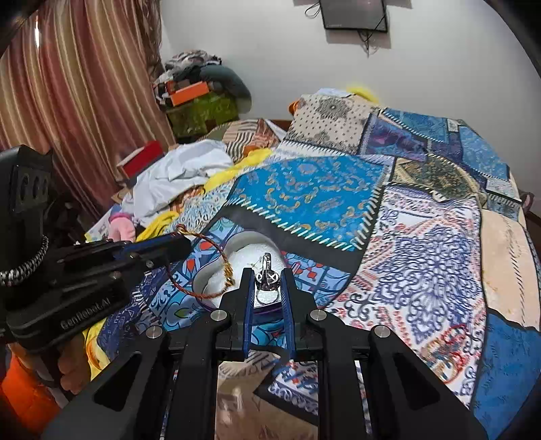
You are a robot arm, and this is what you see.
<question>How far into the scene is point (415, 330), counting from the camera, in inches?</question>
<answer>Approximately 4.6 inches</answer>
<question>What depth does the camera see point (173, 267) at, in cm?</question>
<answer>Approximately 25.8 centimetres</answer>
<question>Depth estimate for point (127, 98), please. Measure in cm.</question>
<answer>Approximately 121.6 centimetres</answer>
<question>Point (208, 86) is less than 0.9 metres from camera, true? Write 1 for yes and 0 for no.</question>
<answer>0</answer>
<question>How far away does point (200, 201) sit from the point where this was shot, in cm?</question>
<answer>Approximately 35.0 centimetres</answer>
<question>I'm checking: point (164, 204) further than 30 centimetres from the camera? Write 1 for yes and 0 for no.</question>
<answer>1</answer>
